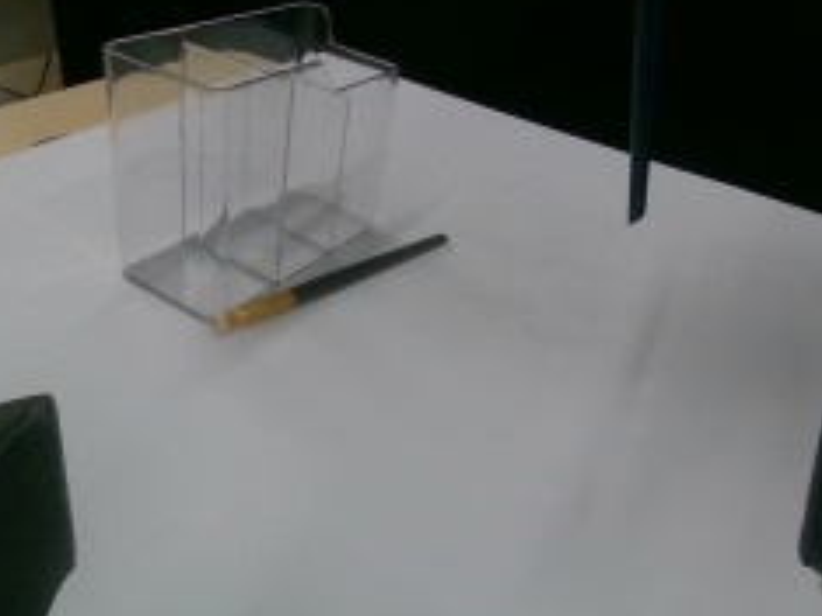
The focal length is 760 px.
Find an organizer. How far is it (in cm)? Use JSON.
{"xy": [250, 106], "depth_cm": 27.3}
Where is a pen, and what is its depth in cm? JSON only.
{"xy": [330, 281], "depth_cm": 34.9}
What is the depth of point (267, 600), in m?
0.223
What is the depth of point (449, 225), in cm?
41.7
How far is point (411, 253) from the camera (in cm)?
38.4
